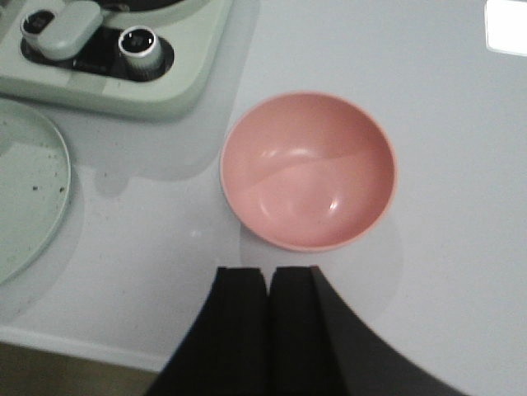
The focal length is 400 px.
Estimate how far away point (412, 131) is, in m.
0.394
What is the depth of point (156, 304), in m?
0.328
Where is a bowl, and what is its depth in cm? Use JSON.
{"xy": [308, 172], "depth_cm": 36.5}
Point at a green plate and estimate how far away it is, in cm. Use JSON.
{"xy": [35, 167], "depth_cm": 37.4}
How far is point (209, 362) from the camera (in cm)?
7.3
